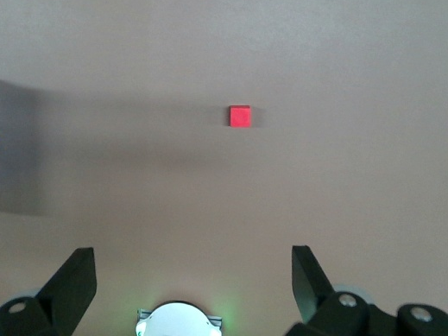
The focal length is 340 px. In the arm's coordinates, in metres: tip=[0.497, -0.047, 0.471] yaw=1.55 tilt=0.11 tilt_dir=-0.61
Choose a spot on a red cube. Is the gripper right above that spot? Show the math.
Red cube: pixel (240, 116)
Spot straight below the gripper: (223, 108)
Error right in the image ≈ 0.030 m
Error up in the image ≈ -0.011 m
Image right, in the arm's axes = (cos(yaw), sin(yaw)) = (cos(1.55), sin(1.55)) = (0.021, 1.000)
Image up, in the arm's axes = (-sin(yaw), cos(yaw)) = (-1.000, 0.021)
Move = error right × image right + error up × image up = 0.030 × (0.021, 1.000) + (-0.011) × (-1.000, 0.021) = (0.012, 0.030) m
Target = tip + move = (0.497, -0.047) + (0.012, 0.030) = (0.509, -0.017) m
Distance to move = √(0.012² + 0.030²) = 0.032 m
Lined up (within 0.02 m)? 0.032 ≥ 0.02, so no
